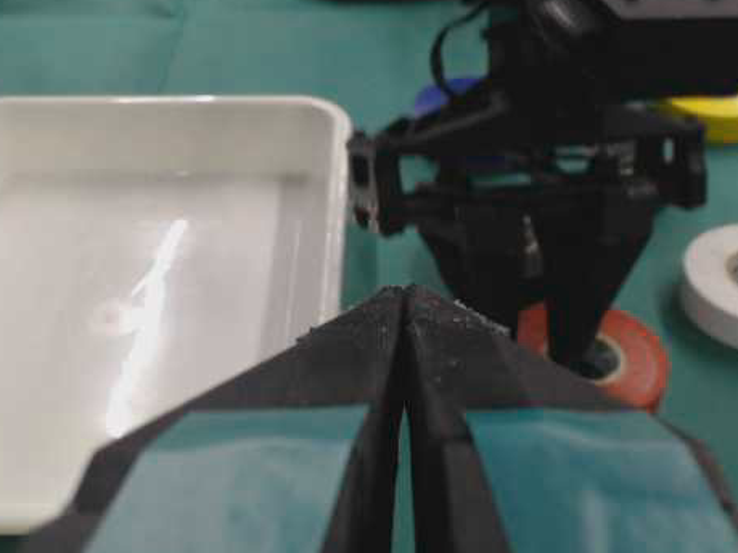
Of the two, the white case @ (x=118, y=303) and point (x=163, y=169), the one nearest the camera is the white case @ (x=118, y=303).
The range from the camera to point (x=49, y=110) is 55.6cm.
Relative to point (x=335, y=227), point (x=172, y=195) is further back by 8.5cm.
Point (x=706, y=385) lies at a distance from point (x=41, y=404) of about 28.6cm.
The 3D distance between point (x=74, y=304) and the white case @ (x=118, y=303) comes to 2.1cm.
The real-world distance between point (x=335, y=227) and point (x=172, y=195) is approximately 12.6cm.
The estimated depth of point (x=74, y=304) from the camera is 48.6cm.
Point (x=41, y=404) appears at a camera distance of 43.6cm.
